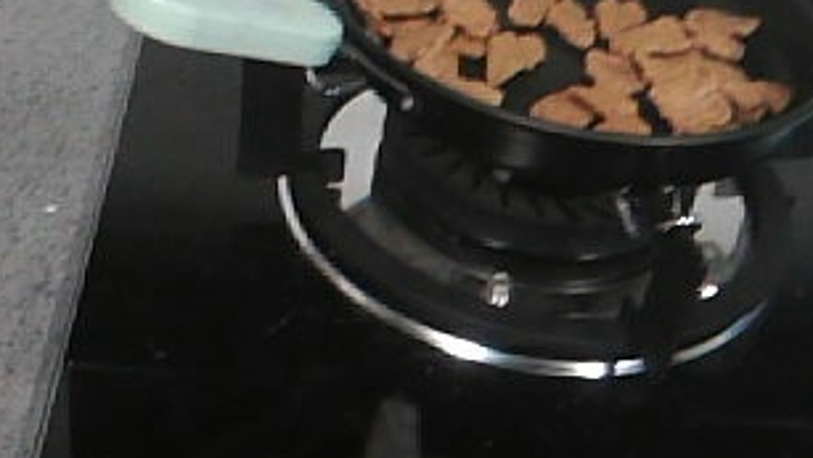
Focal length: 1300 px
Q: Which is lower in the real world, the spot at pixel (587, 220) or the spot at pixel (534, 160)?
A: The spot at pixel (587, 220).
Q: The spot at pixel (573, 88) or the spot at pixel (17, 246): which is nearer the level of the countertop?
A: The spot at pixel (17, 246).
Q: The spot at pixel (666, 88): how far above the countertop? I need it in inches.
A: Approx. 3.1in.
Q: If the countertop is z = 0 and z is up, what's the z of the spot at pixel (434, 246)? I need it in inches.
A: Approx. 0.7in.
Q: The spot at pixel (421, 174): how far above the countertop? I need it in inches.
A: Approx. 1.4in.
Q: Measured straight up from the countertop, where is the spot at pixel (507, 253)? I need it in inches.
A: Approx. 1.0in.
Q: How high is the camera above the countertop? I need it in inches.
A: Approx. 11.3in.
